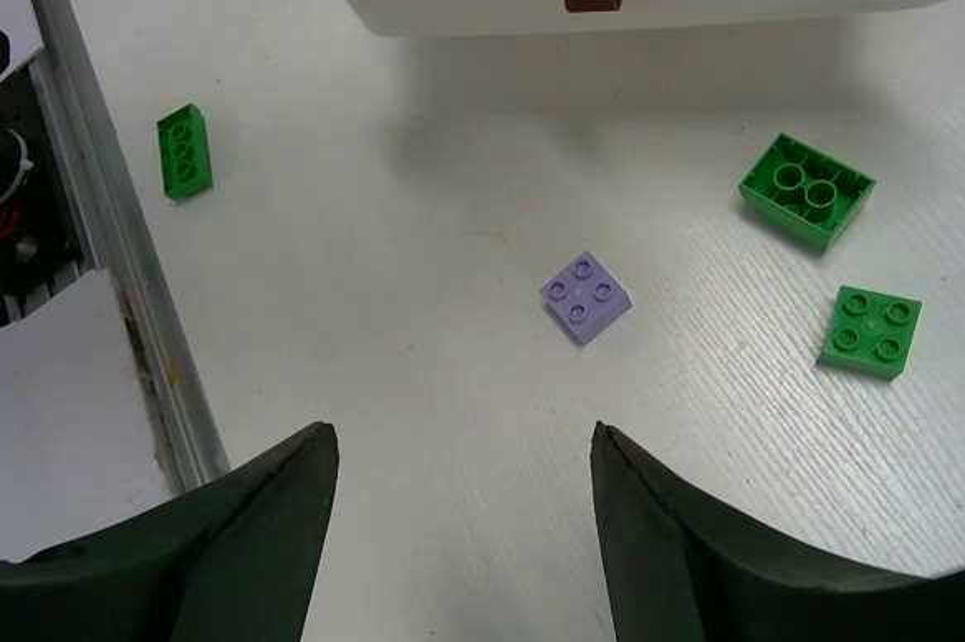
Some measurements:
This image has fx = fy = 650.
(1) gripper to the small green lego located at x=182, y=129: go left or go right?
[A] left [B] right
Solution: A
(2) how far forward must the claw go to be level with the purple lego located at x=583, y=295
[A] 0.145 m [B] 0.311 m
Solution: A
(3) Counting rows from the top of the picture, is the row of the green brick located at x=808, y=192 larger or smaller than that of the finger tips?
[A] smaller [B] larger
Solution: A
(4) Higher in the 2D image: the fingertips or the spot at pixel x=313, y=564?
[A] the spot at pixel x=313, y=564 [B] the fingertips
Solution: B
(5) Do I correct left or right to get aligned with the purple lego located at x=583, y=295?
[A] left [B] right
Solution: B
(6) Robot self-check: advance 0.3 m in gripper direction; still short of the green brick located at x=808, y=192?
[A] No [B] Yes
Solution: A
